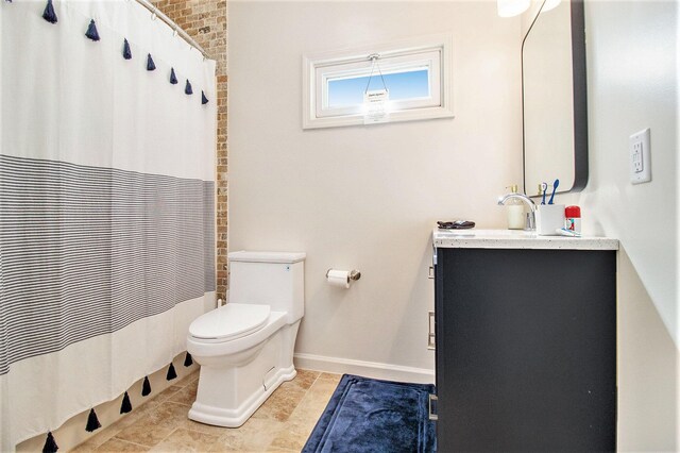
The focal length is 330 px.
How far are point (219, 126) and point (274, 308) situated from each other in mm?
1400

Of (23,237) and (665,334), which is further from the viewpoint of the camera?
(23,237)

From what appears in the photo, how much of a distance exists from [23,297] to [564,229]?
2.01 meters

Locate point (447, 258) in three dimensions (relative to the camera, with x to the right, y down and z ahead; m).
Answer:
(0.35, 0.10, 1.05)

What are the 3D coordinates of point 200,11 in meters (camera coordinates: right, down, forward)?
(-1.06, -1.63, 2.49)

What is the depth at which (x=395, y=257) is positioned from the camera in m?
2.06

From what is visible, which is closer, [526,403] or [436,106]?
[526,403]

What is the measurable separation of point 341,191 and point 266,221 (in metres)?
0.59

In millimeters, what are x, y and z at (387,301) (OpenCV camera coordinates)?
(299, 474, 2076)

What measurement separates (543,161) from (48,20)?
216cm

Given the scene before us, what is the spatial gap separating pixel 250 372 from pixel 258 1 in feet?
8.02

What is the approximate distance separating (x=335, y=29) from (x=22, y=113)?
1.73 m

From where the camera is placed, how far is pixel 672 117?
0.71 m

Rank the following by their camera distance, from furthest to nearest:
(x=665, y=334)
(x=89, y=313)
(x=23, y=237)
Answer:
(x=89, y=313) > (x=23, y=237) > (x=665, y=334)

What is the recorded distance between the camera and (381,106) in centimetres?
207

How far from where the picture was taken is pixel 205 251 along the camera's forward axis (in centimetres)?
225

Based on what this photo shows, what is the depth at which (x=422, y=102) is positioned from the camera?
2.03 meters

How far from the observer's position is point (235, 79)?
2.39 metres

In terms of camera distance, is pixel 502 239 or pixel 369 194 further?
pixel 369 194

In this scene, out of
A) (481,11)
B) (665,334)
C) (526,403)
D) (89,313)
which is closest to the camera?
(665,334)

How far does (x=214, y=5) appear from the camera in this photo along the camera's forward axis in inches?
96.8

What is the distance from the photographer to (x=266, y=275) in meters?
2.10

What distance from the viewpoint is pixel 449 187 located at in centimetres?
196
